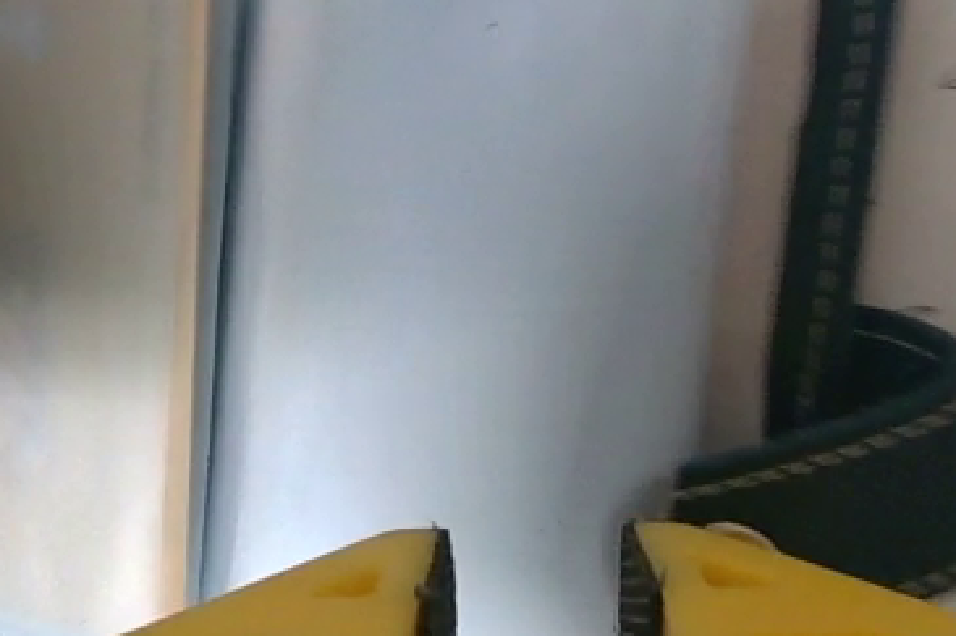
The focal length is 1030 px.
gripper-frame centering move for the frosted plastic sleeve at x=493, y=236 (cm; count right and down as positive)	-0.4, -2.1
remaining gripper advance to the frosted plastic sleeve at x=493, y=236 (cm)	2.6
